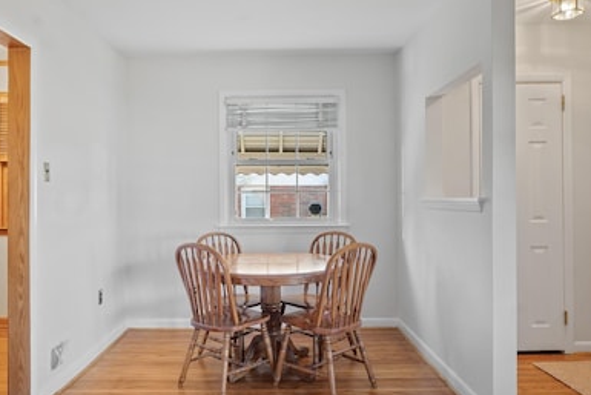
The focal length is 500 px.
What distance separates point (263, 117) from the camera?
15.4 feet

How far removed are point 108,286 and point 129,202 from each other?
842mm

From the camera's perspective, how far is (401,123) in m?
4.52

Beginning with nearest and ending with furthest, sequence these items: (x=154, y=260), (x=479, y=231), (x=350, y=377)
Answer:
1. (x=479, y=231)
2. (x=350, y=377)
3. (x=154, y=260)

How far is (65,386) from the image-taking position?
3133 millimetres

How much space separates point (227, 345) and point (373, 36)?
2.67 metres

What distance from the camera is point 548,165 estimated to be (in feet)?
12.8

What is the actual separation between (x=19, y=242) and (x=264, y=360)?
5.89ft

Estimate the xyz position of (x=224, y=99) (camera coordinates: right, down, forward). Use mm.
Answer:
(-662, -916, 4600)

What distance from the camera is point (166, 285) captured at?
4539 millimetres

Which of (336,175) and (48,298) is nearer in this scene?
(48,298)

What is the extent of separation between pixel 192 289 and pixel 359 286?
41.6 inches

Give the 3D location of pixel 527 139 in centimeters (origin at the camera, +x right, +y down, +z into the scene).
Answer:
(175, -45, 388)

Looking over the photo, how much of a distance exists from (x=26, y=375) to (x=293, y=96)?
121 inches

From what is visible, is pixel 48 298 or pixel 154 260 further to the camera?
pixel 154 260

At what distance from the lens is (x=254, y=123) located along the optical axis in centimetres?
468

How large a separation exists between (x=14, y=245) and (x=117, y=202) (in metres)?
1.62

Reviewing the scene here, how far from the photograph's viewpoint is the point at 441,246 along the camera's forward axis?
345 centimetres

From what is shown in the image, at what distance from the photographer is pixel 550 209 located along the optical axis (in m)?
3.89

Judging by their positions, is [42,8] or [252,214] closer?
[42,8]

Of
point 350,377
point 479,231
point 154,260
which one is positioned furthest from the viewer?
point 154,260

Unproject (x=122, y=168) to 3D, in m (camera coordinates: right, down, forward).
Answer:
(-1.56, -0.26, 4.41)

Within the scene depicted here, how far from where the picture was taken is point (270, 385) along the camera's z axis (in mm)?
3232
